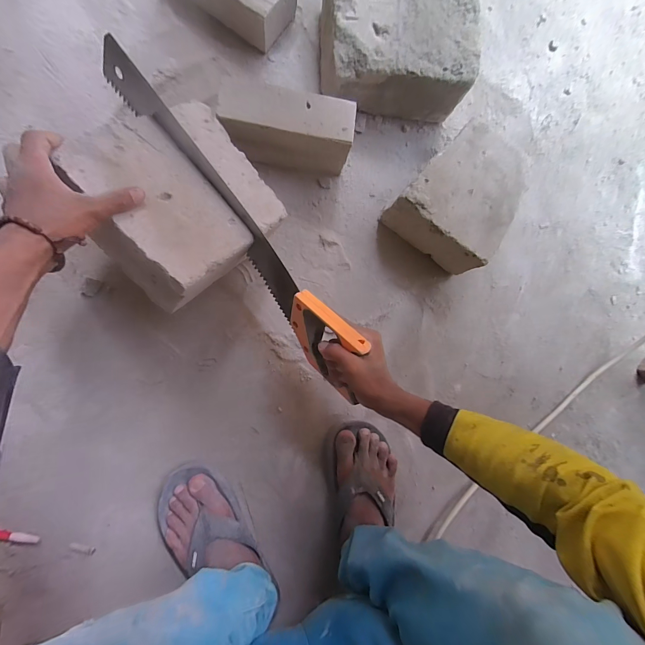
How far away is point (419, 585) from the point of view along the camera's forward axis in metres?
0.290

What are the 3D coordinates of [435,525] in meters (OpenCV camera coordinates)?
(0.195, 0.353, 0.557)

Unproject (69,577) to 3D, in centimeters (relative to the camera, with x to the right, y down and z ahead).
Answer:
(-36.6, 36.7, 46.3)

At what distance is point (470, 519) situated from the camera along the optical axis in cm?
57.8

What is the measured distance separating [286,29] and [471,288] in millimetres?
563

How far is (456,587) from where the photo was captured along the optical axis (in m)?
0.253

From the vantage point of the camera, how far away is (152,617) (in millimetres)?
233

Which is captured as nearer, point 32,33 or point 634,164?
point 32,33

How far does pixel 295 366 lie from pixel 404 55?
0.505 meters

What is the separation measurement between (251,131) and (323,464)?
1.737ft

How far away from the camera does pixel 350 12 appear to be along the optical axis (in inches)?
18.60

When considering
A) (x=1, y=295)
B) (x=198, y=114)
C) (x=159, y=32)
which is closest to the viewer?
(x=1, y=295)

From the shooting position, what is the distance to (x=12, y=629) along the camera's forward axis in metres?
0.450

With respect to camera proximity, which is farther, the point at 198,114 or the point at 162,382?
the point at 162,382

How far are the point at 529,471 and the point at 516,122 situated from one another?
0.627 metres

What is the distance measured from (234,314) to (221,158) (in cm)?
22.7

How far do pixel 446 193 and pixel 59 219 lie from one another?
0.477 metres

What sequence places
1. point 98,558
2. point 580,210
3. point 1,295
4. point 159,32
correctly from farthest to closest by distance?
point 580,210 → point 159,32 → point 98,558 → point 1,295

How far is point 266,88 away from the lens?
45.4 centimetres

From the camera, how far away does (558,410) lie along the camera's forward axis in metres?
0.601

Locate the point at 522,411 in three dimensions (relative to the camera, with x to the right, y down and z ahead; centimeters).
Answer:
(37.1, 16.4, 59.3)

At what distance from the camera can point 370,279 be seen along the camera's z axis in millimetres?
564

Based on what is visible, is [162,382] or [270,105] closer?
[270,105]
